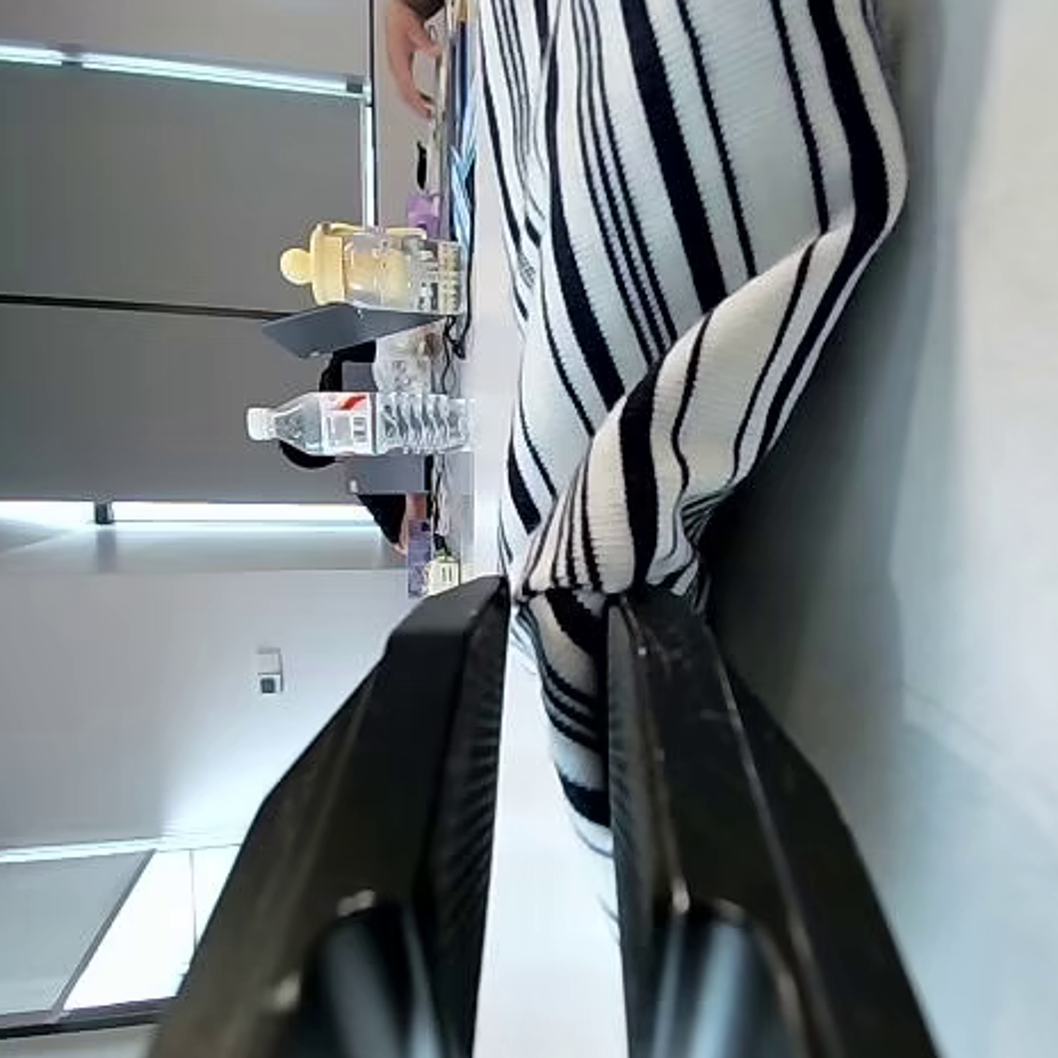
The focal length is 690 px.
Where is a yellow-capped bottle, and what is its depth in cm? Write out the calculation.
Position in the image: (368, 265)
Endpoints: (370, 306), (377, 229)
Size in pixels = sqrt((377 - 370)^2 + (306 - 229)^2) = 77 px
Physical size: about 8.3 cm
Distance = focal length * physical size / size in pixels = 690 * 8.3 / 77 = 74.4 cm
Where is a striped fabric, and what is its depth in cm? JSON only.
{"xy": [696, 137], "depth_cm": 9.0}
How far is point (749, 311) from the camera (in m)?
0.078
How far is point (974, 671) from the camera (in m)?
0.079
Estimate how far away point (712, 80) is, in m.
0.087
